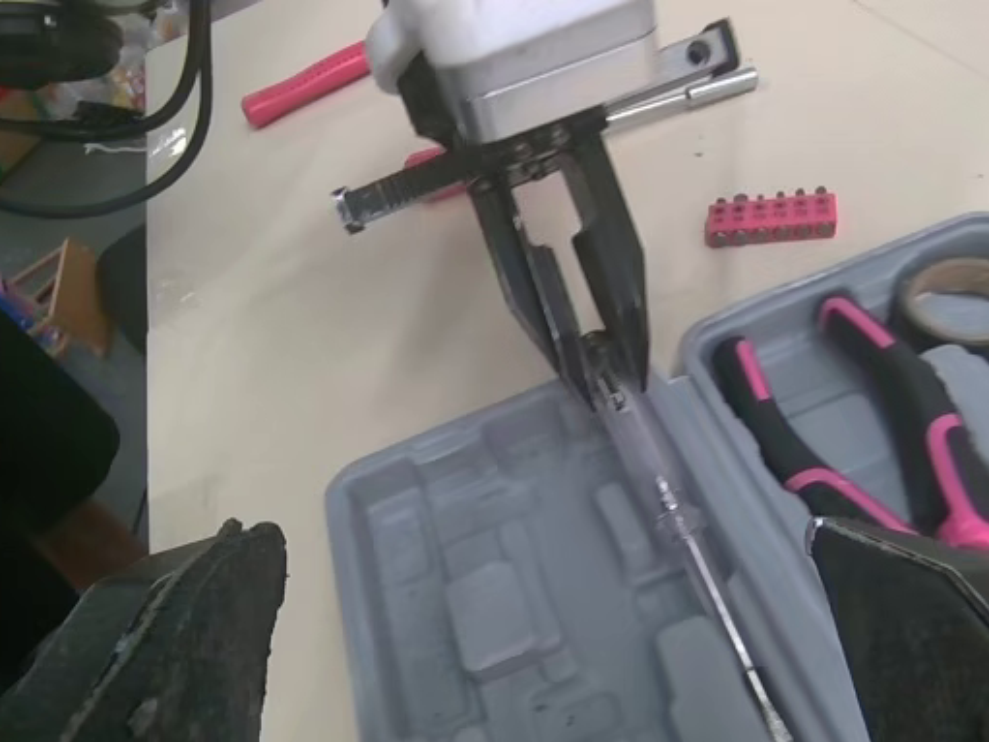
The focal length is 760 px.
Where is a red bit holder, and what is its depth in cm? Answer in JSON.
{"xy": [740, 221], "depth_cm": 29.3}
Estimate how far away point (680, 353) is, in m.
0.248
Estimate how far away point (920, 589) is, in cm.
7.5
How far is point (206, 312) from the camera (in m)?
0.391
